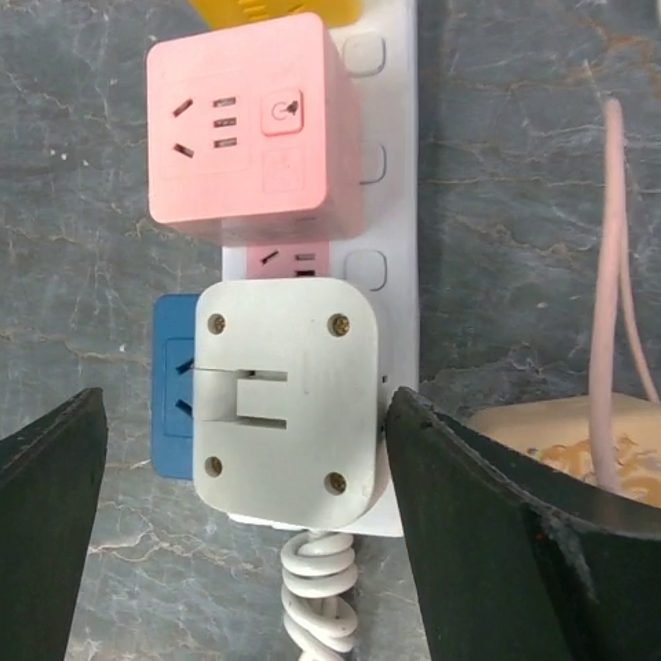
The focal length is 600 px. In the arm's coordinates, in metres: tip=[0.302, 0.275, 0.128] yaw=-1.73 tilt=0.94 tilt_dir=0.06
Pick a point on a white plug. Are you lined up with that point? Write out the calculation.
White plug: pixel (289, 406)
Going straight down, the gripper lands at: (258, 395)
Error right in the picture ~ 0.009 m
Error up in the picture ~ -0.003 m
Picture right, in the arm's axes = (cos(yaw), sin(yaw)) = (cos(-1.73), sin(-1.73)) = (-0.159, -0.987)
Picture up, in the arm's axes = (-sin(yaw), cos(yaw)) = (0.987, -0.159)
Move = error right * picture right + error up * picture up = 0.009 * (-0.159, -0.987) + (-0.003) * (0.987, -0.159) = (-0.004, -0.008) m
Goal = tip + move = (0.302, 0.275) + (-0.004, -0.008) = (0.298, 0.267) m
Length of the move = sqrt((-0.004)**2 + (-0.008)**2) = 0.009 m
Lined up (within 0.02 m)? 0.009 < 0.02, so yes
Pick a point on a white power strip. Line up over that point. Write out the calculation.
White power strip: pixel (373, 258)
Going straight down, the gripper lands at: (258, 395)
Error right in the picture ~ 0.024 m
Error up in the picture ~ 0.046 m
Picture right, in the arm's axes = (cos(yaw), sin(yaw)) = (cos(-1.73), sin(-1.73)) = (-0.159, -0.987)
Picture up, in the arm's axes = (-sin(yaw), cos(yaw)) = (0.987, -0.159)
Move = error right * picture right + error up * picture up = 0.024 * (-0.159, -0.987) + 0.046 * (0.987, -0.159) = (0.042, -0.031) m
Goal = tip + move = (0.302, 0.275) + (0.042, -0.031) = (0.344, 0.244) m
Length of the move = sqrt(0.042**2 + (-0.031)**2) = 0.052 m
Already lined up (within 0.02 m)? 0.052 >= 0.02, so no
